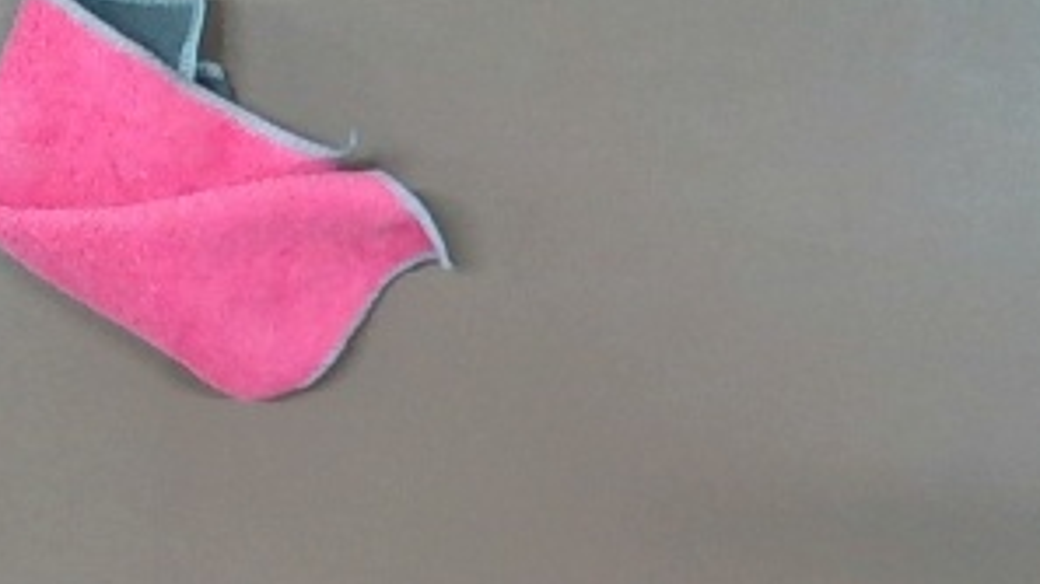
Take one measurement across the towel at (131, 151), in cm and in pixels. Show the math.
Physical size: about 17.7 cm
Endpoints: (12, 36), (339, 351)
Apparent size = sqrt((339 - 12)^2 + (351 - 36)^2) = 454 px
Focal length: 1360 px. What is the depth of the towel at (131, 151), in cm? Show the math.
Distance = focal length * physical size / apparent size = 1360 * 17.7 / 454 = 53.0 cm
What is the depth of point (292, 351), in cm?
55.9
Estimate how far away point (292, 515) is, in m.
0.584
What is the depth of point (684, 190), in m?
0.560
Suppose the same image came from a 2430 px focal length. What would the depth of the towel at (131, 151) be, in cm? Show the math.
Distance = focal length * physical size / apparent size = 2430 * 17.7 / 454 = 94.7 cm
